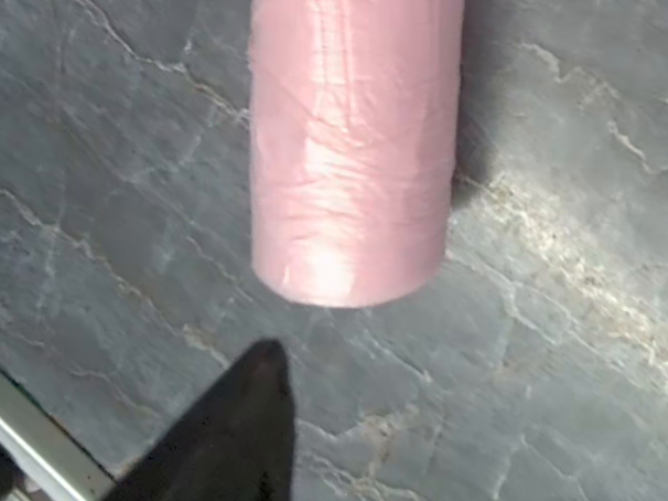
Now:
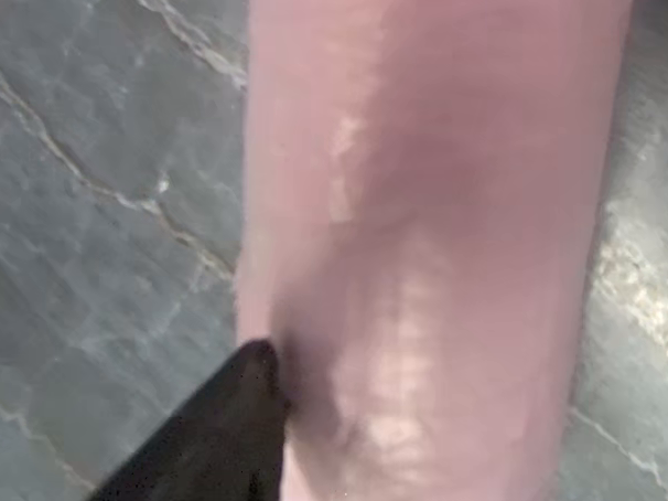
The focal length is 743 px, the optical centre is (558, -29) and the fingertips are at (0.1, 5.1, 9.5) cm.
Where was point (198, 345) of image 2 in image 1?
[213, 167]
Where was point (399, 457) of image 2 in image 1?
[351, 123]
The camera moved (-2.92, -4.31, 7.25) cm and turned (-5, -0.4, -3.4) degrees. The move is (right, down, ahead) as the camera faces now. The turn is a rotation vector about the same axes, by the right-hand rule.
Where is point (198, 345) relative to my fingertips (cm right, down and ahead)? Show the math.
In image 1: (213, 167)
Lens distortion: small
Without the rotation = (213, 167) rotated by (5, 0.4, 3.4) degrees = (216, 79)
Disparity in y = 79 − 345 = -266 px
Pixels from centre = 79 − (-29) = 108 px
Depth = (focal length × move down − pixels from centre × move ahead) / disparity = (743 × (-4.31) − 108 × 7.25) / (-266) = (-3202.33 − 783) / (-266) = -3985.33 / (-266) = 15.0 cm
Right of the camera ≈ -7.3 cm
Down from the camera ≈ 7.1 cm
Offset = (right, down, depth) − fingertips = (-7.3, 7.1, 15.0) − (0.1, 5.1, 9.5) = (-7.4, 2.0, 5.5) cm
Between the fingers? no
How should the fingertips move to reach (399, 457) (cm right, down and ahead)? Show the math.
In image 1: (351, 123)
Lens distortion: small
Without the rotation = (351, 123) rotated by (5, 0.4, 3.4) degrees = (353, 44)
Disparity in y = 44 − 457 = -413 px
Pixels from centre = 44 − (-29) = 73 px
Depth = (focal length × move down − pixels from centre × move ahead) / disparity = (743 × (-4.31) − 73 × 7.25) / (-413) = (-3202.33 − 529.25) / (-413) = -3731.58 / (-413) = 9.0 cm
Right of the camera ≈ -1.9 cm
Down from the camera ≈ 5.5 cm
Offset = (right, down, depth) − fingertips = (-1.9, 5.5, 9.0) − (0.1, 5.1, 9.5) = (-2.0, 0.4, -0.5) cm
Between the fingers? yes
